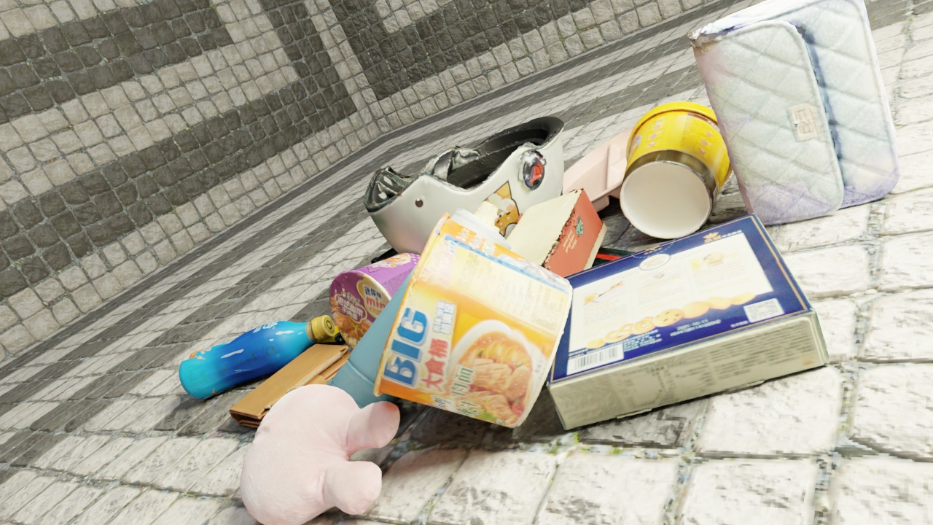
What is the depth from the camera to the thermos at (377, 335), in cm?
62.3
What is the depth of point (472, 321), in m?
0.460
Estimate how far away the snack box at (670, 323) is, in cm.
52.4
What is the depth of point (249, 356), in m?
0.847
